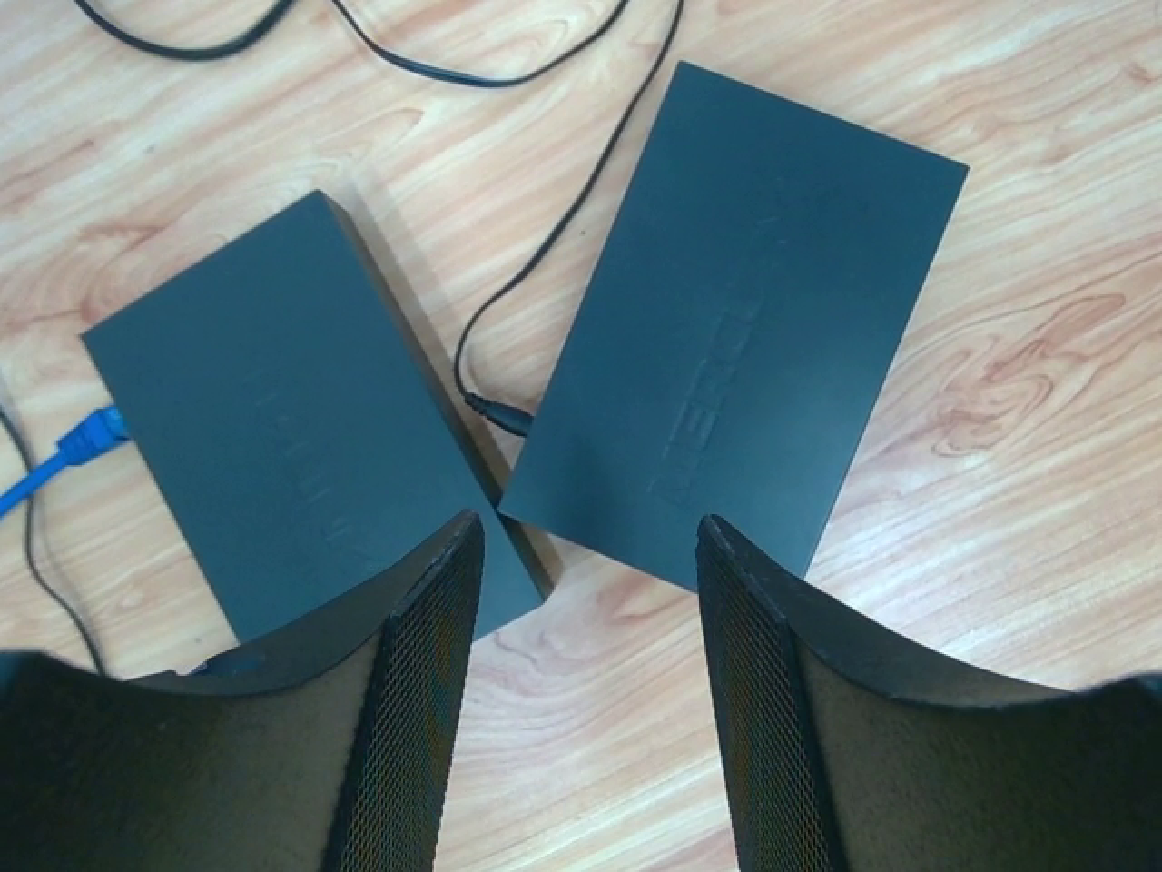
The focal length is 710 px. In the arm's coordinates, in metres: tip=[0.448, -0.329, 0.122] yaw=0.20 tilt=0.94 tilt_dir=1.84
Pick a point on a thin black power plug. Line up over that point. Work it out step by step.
Thin black power plug: pixel (500, 415)
Where the gripper would land: (611, 524)
Offset right in the image ≈ -0.039 m
Offset up in the image ≈ 0.036 m
Image right, in the arm's axes = (cos(yaw), sin(yaw)) = (cos(0.20), sin(0.20)) = (0.980, 0.199)
Image up, in the arm's axes = (-sin(yaw), cos(yaw)) = (-0.199, 0.980)
Move = offset right × image right + offset up × image up = -0.039 × (0.980, 0.199) + 0.036 × (-0.199, 0.980) = (-0.045, 0.028) m
New position = tip + move = (0.448, -0.329) + (-0.045, 0.028) = (0.403, -0.301) m
Distance to move = √((-0.045)² + 0.028²) = 0.053 m
Already lined up (within 0.02 m)? 0.053 ≥ 0.02, so no
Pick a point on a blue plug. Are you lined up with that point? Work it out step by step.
Blue plug: pixel (82, 442)
Where the gripper would land: (611, 524)
Offset right in the image ≈ -0.190 m
Offset up in the image ≈ 0.026 m
Image right, in the arm's axes = (cos(yaw), sin(yaw)) = (cos(0.20), sin(0.20)) = (0.980, 0.199)
Image up, in the arm's axes = (-sin(yaw), cos(yaw)) = (-0.199, 0.980)
Move = offset right × image right + offset up × image up = -0.190 × (0.980, 0.199) + 0.026 × (-0.199, 0.980) = (-0.191, -0.012) m
New position = tip + move = (0.448, -0.329) + (-0.191, -0.012) = (0.257, -0.341) m
Distance to move = √((-0.191)² + (-0.012)²) = 0.191 m
Lined up (within 0.02 m)? 0.191 ≥ 0.02, so no
